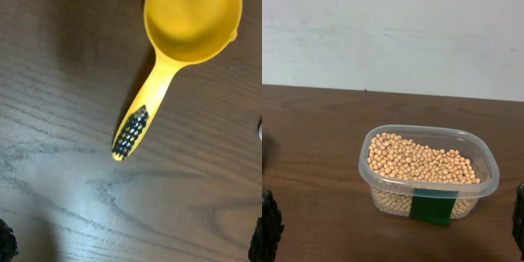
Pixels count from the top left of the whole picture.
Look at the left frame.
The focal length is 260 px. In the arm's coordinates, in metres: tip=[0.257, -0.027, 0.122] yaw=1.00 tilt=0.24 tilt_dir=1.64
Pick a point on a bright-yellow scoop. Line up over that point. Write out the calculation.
Bright-yellow scoop: at (152, 89)
Where the gripper would land: (102, 138)
Offset right in the image ≈ 0.035 m
Offset up in the image ≈ 0.042 m
Image right, in the arm's axes = (cos(yaw), sin(yaw)) = (cos(1.00), sin(1.00)) = (0.540, 0.841)
Image up, in the arm's axes = (-sin(yaw), cos(yaw)) = (-0.841, 0.540)
Move = offset right × image right + offset up × image up = 0.035 × (0.540, 0.841) + 0.042 × (-0.841, 0.540) = (-0.016, 0.052) m
New position = tip + move = (0.257, -0.027) + (-0.016, 0.052) = (0.241, 0.025) m
Length of the move = √((-0.016)² + 0.052²) = 0.054 m
Already lined up (within 0.02 m)? 0.054 ≥ 0.02, so no
